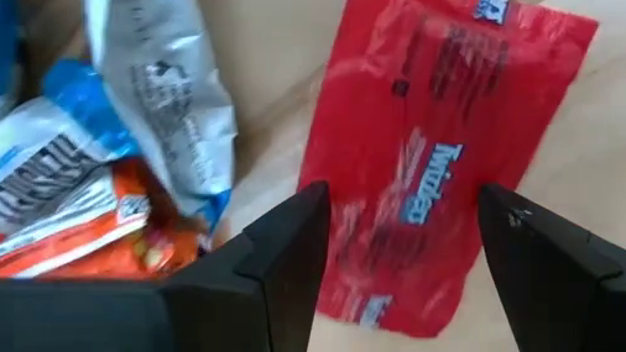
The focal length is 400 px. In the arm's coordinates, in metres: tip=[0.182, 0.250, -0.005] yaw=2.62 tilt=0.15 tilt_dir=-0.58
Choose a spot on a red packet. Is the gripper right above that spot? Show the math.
Red packet: pixel (450, 143)
Where the gripper would land: (409, 202)
Error right in the picture ≈ 0.009 m
Error up in the picture ≈ 0.018 m
Picture right, in the arm's axes = (cos(yaw), sin(yaw)) = (cos(2.62), sin(2.62)) = (-0.867, 0.498)
Picture up, in the arm's axes = (-sin(yaw), cos(yaw)) = (-0.498, -0.867)
Move = error right × picture right + error up × picture up = 0.009 × (-0.867, 0.498) + 0.018 × (-0.498, -0.867) = (-0.017, -0.011) m
New position = tip + move = (0.182, 0.250) + (-0.017, -0.011) = (0.165, 0.239) m
Length of the move = √((-0.017)² + (-0.011)²) = 0.02025 m
Lined up (within 0.02 m)? 0.02025 ≥ 0.02, so no
